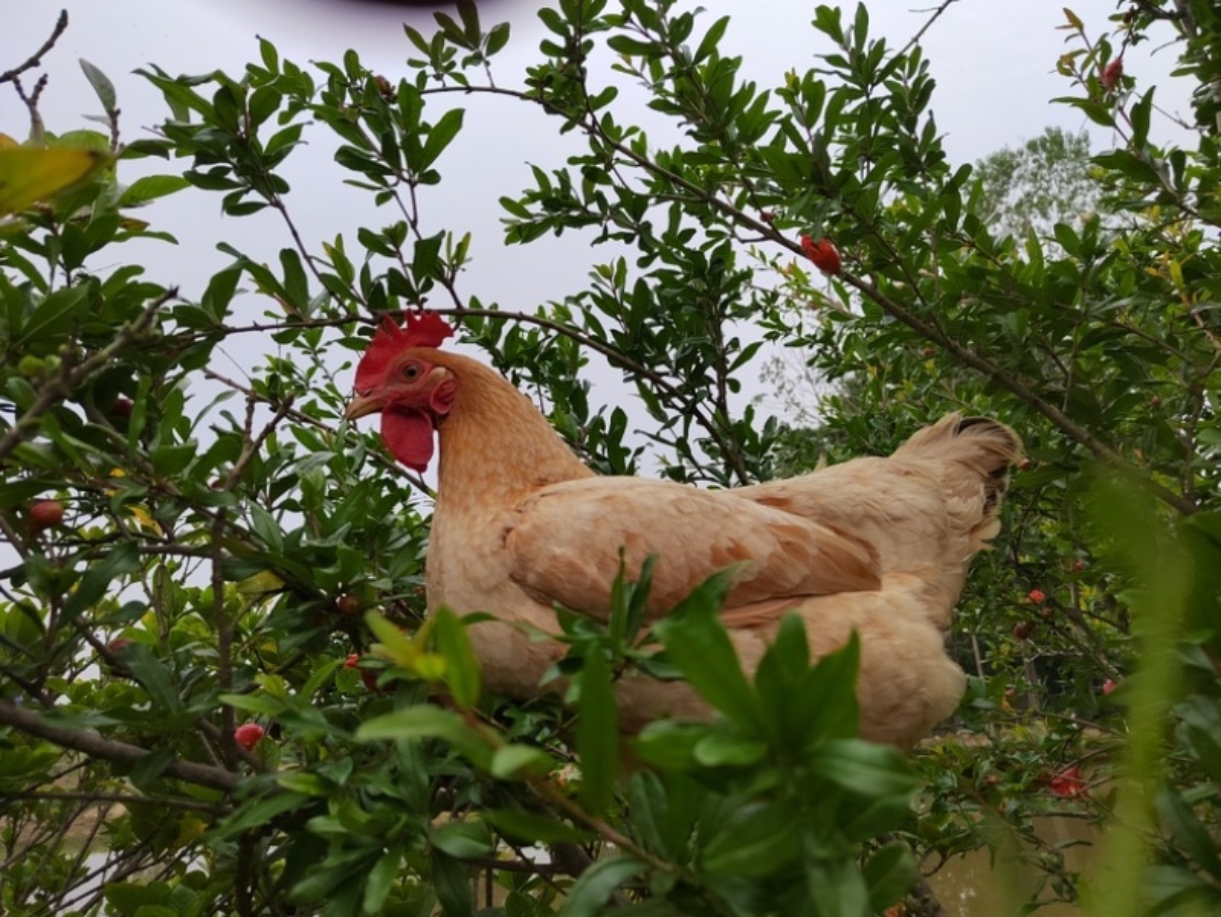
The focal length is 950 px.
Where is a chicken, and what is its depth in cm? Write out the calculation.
Location: (695, 534)
Endpoints: (347, 415), (956, 594)
Size in the image = sqrt((956 - 347)^2 + (594 - 415)^2) = 635 px
Physical size ≈ 40.1 cm
Distance = focal length * physical size / size in the image = 950 * 40.1 / 635 = 60.0 cm
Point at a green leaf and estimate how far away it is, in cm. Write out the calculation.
Location: (597, 734)
Endpoints: (596, 649), (599, 812)
Size in the image = sqrt((599 - 596)^2 + (812 - 649)^2) = 163 px
Physical size ≈ 5.2 cm
Distance = focal length * physical size / size in the image = 950 * 5.2 / 163 = 30.3 cm
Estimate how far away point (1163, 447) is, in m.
0.692
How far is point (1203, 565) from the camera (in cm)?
33.0
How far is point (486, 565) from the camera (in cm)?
56.4
